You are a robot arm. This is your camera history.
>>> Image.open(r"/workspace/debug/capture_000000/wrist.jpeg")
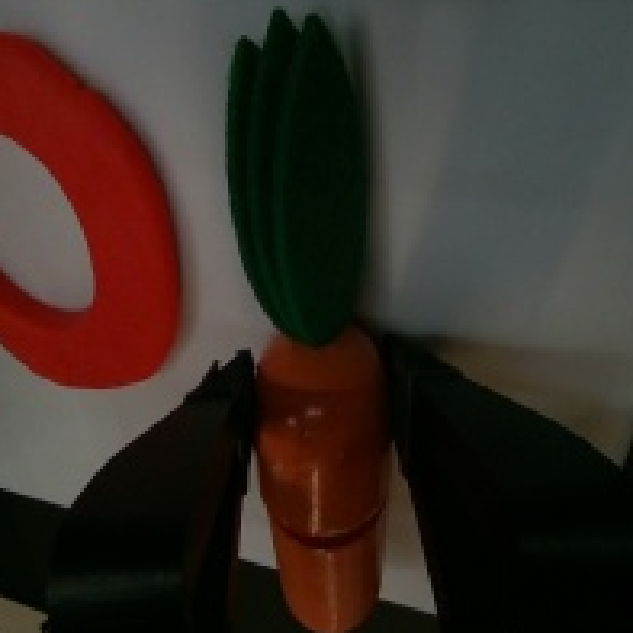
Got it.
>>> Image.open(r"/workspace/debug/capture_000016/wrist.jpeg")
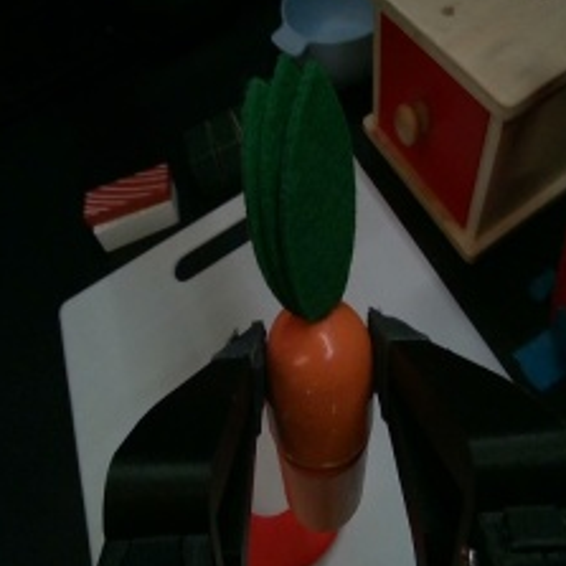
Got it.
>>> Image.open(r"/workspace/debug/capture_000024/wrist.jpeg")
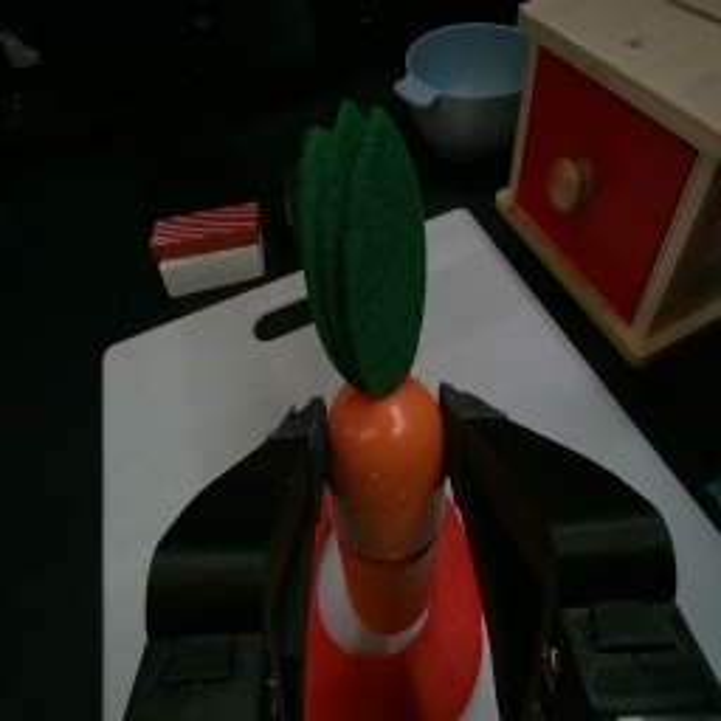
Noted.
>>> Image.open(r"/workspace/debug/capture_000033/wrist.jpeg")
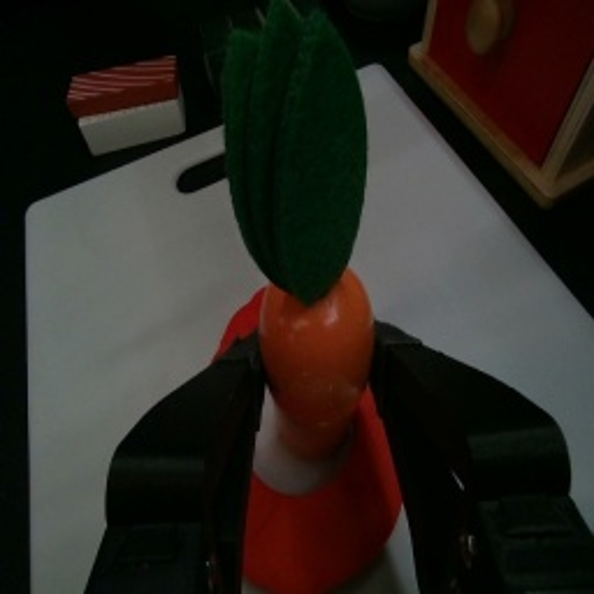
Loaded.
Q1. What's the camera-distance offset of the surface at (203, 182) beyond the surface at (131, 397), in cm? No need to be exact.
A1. 7 cm.

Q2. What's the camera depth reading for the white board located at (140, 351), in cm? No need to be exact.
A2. 18 cm.

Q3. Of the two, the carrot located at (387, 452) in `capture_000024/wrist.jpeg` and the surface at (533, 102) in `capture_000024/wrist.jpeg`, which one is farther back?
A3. The surface at (533, 102) in `capture_000024/wrist.jpeg`.

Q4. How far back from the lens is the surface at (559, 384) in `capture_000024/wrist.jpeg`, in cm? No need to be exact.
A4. 25 cm.

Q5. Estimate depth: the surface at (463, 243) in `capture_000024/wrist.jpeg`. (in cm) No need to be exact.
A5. 32 cm.

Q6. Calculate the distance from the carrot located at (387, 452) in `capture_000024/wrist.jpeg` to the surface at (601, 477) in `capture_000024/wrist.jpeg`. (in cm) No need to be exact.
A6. 5 cm.

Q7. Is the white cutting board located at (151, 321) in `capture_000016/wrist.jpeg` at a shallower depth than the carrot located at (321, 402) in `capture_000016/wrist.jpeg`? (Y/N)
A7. N.

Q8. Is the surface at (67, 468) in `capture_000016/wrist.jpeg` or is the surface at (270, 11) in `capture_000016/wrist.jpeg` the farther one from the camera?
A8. The surface at (270, 11) in `capture_000016/wrist.jpeg`.

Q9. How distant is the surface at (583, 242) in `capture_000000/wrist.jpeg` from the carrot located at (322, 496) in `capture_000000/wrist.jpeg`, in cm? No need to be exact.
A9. 7 cm.

